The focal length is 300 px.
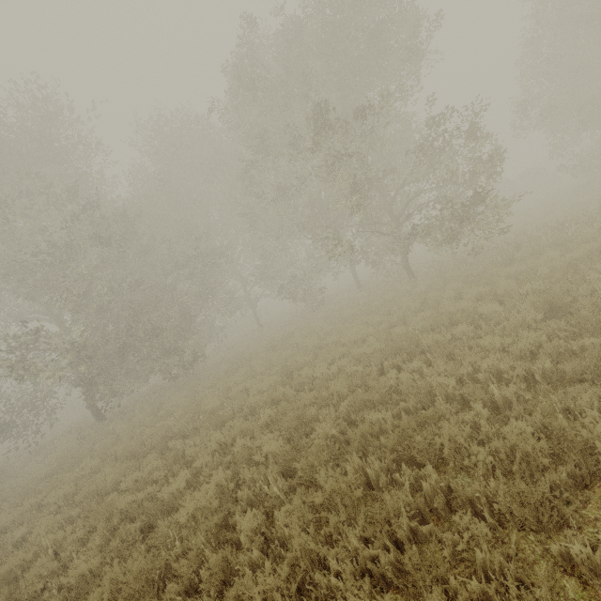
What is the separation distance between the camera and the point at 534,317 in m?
6.25

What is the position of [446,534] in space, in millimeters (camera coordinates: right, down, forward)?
(1535, 2462, 3158)

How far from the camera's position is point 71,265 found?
42.1ft

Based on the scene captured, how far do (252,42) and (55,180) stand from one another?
34.3 feet

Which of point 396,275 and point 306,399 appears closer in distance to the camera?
point 306,399

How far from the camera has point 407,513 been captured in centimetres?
363

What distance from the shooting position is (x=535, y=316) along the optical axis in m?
6.77

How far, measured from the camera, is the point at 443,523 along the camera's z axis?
3.34 metres

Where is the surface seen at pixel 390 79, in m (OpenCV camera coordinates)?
(3.73, -9.20, 12.50)

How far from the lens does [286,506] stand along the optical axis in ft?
14.5

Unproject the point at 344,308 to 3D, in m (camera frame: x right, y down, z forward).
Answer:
(2.45, 0.45, 16.84)

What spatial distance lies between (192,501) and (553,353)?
6726 mm

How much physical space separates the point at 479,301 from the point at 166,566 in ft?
31.4

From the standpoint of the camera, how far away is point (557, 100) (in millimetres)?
17859

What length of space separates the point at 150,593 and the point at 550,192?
33.7m

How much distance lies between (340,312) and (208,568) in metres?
13.0

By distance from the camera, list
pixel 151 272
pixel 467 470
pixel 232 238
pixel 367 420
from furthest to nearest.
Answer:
1. pixel 232 238
2. pixel 151 272
3. pixel 367 420
4. pixel 467 470

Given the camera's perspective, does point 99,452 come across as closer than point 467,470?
No

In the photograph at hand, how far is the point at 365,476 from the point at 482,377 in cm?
272

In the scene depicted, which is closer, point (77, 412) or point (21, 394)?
point (21, 394)

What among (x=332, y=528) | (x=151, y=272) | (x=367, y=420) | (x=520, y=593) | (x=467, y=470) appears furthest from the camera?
(x=151, y=272)

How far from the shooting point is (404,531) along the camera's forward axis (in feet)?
11.3

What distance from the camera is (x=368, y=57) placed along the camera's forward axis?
12.4 m
